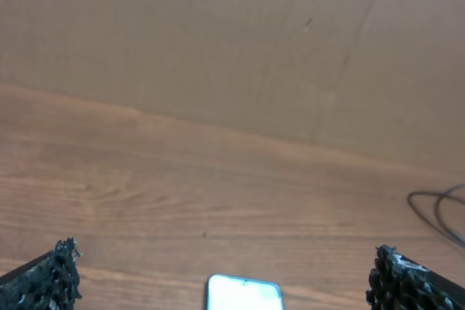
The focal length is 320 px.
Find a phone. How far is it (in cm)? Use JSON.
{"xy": [243, 299], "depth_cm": 31.1}
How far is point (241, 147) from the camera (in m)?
0.590
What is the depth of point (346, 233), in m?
0.445
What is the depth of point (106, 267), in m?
0.304
